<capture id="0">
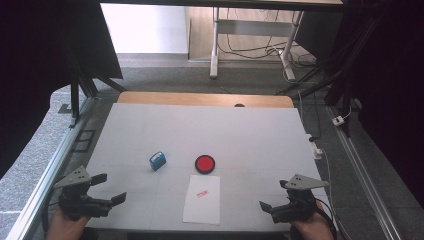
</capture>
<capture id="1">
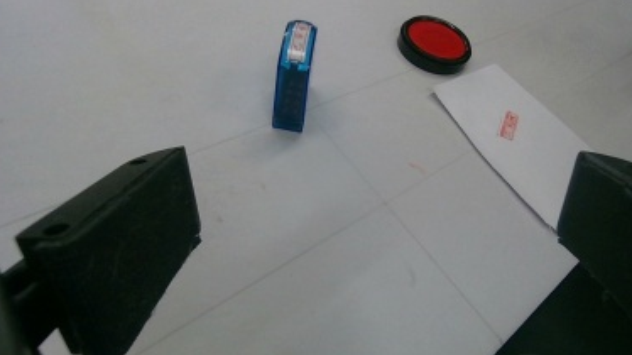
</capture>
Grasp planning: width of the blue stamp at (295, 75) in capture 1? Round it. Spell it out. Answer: two centimetres
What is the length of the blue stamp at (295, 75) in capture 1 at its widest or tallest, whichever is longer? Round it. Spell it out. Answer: seven centimetres
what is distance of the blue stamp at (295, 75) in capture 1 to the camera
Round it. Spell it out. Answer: twenty-two centimetres
